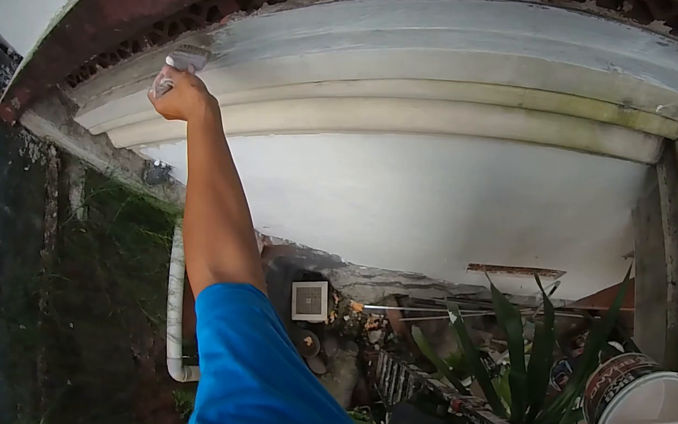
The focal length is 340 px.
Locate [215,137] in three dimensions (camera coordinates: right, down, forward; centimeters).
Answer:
(-16.4, -9.7, 40.9)

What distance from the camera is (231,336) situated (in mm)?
245

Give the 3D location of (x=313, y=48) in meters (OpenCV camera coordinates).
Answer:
(-0.053, -0.271, 0.511)

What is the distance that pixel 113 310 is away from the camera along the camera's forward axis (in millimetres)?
1190

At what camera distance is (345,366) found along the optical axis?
2.74 metres

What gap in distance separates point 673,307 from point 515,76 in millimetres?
530

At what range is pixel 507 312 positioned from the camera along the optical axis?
1.850 ft

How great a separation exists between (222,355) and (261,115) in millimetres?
645

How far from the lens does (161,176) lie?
48.05 inches

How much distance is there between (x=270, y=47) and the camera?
0.54 meters

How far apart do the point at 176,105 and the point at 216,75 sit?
0.26 meters

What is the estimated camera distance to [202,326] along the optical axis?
26.9cm

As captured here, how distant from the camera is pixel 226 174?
1.271 feet

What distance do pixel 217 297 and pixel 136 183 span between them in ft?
3.88

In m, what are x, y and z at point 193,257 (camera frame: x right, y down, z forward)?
(-0.158, 0.045, 0.332)

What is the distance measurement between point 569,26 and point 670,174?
1.302 ft

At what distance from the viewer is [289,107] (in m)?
0.72
